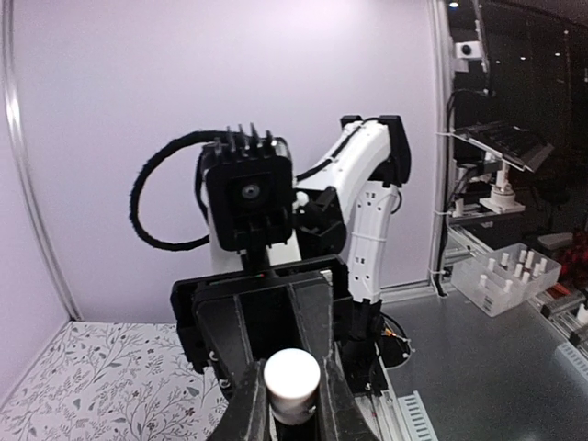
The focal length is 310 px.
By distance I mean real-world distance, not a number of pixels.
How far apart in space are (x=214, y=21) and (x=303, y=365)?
0.654m

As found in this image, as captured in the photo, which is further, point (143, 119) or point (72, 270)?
point (72, 270)

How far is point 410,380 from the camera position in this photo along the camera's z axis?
47.6 cm

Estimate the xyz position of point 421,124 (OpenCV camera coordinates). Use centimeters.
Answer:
(28.2, -19.9, 62.2)

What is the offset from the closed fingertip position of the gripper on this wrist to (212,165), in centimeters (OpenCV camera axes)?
(-3.0, -7.1, 2.1)

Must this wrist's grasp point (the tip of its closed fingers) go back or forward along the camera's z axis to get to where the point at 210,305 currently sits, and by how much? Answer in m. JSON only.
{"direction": "forward", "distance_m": 0.049}

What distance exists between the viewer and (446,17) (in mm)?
524

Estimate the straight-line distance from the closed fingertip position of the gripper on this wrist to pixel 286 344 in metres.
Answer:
0.074

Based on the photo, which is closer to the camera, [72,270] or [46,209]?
[46,209]

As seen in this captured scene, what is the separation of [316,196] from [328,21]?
43.7 centimetres

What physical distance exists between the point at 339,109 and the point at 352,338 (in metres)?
0.439

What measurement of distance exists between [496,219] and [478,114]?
0.670 meters

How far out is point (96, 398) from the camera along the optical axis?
462 mm

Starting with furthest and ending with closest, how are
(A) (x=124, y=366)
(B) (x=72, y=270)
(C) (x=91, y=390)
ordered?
(B) (x=72, y=270) → (A) (x=124, y=366) → (C) (x=91, y=390)

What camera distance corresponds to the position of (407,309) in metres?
0.669

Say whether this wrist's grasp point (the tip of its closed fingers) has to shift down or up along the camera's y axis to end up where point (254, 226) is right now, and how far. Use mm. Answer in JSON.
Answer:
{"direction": "up", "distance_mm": 47}

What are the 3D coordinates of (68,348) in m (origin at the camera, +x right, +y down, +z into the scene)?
(-0.552, 0.328, 0.594)

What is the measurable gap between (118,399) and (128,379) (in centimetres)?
5.5

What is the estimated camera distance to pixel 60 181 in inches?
24.87

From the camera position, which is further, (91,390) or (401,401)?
(91,390)

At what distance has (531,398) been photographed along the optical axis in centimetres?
36.2

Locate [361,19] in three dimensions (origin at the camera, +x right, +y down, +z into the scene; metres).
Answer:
(0.144, -0.404, 0.547)

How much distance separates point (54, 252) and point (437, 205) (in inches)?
39.39

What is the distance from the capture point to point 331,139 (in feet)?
2.065

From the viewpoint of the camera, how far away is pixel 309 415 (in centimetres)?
6.4

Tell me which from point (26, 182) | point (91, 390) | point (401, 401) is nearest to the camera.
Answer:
point (401, 401)

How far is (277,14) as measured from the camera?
0.541 m
